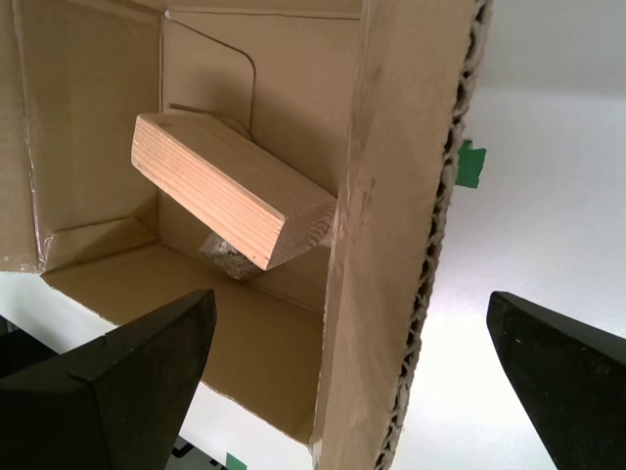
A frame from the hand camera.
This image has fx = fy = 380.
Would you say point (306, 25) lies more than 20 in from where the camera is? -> No.
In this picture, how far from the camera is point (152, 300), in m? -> Approximately 0.263 m.
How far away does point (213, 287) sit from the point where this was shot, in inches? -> Approximately 11.5 in.
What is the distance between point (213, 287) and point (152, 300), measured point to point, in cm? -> Approximately 4.6 cm.
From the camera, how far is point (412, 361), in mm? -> Approximately 64 mm.
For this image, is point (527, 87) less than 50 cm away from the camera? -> Yes.
